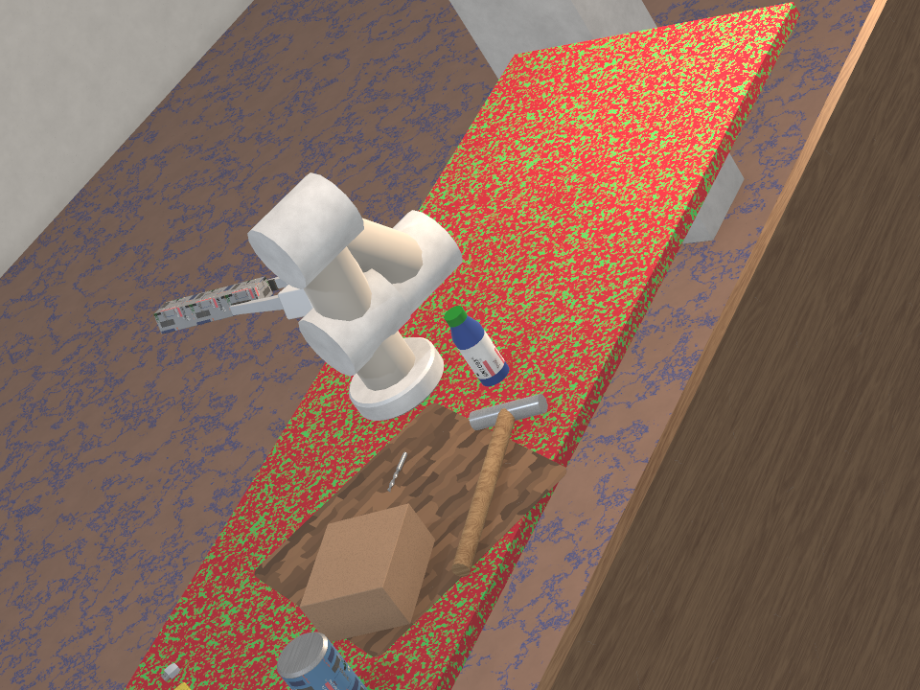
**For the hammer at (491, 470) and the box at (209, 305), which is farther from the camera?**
The box.

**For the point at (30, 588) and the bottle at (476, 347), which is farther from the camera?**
The point at (30, 588).

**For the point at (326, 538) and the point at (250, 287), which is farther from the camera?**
The point at (250, 287).

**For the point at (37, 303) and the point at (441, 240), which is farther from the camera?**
The point at (37, 303).

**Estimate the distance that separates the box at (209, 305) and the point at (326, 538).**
0.67 m.

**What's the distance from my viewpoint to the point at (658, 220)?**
3.69 m.

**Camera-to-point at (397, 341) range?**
3.64 m.

